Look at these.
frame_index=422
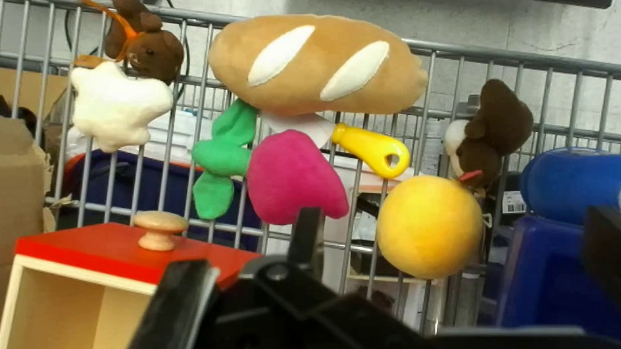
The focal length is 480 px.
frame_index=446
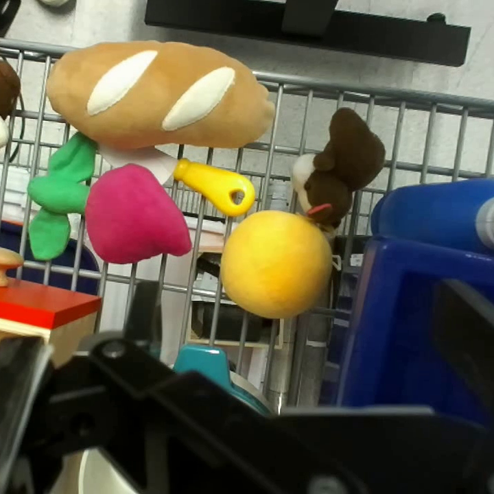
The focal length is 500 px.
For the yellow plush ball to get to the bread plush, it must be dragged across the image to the left.
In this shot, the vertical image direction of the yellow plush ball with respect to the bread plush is down.
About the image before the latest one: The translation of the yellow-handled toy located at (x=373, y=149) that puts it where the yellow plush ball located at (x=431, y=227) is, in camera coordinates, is 34 millimetres right, 49 millimetres down and 41 millimetres back.
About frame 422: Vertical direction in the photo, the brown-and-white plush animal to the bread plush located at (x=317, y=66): up.
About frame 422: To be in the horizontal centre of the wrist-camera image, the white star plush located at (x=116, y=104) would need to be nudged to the right.
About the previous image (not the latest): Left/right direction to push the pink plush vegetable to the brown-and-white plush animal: right.
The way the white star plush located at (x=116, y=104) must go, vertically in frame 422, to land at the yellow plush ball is down.
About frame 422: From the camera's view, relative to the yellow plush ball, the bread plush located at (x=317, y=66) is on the left.
